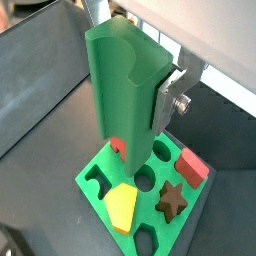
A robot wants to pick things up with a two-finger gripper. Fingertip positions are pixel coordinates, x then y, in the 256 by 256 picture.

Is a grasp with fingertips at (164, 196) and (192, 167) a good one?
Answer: No

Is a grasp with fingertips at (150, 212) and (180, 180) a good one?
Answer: Yes

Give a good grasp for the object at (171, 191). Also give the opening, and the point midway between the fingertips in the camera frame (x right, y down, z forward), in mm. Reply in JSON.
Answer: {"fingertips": [[157, 183], [184, 219]], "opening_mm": 75, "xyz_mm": [97, 117, 332]}

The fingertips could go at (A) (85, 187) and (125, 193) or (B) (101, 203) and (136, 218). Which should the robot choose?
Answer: B

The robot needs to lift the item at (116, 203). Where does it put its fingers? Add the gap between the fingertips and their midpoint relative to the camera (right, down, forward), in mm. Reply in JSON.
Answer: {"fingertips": [[100, 210], [141, 206]], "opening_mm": 86, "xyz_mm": [-8, 126, 323]}

